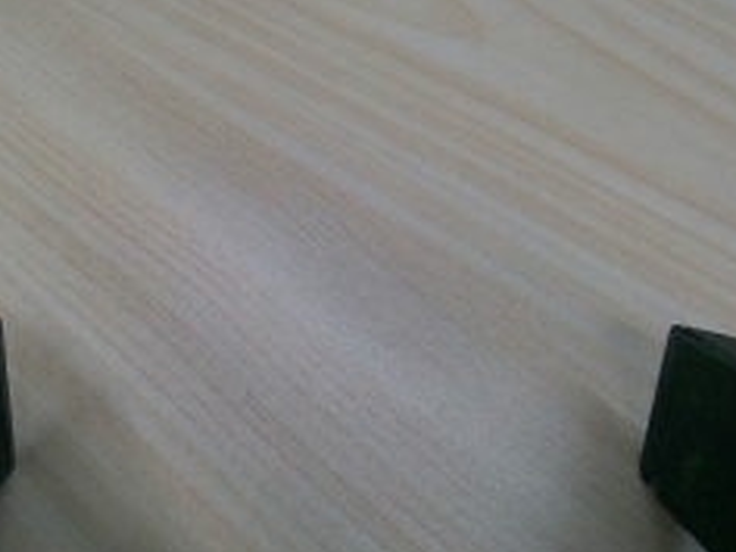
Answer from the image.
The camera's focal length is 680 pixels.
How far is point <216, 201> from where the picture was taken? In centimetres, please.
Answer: The camera is 11.7 cm from point <216, 201>.
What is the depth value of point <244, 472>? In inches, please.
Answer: Looks like 3.7 in.
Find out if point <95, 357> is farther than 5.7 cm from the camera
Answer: yes
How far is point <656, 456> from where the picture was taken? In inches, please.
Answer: About 3.8 in from the camera.
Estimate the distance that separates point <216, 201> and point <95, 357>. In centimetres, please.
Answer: Around 3.5 cm, point to point.
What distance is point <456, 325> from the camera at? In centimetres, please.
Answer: Maybe 11.2 cm.
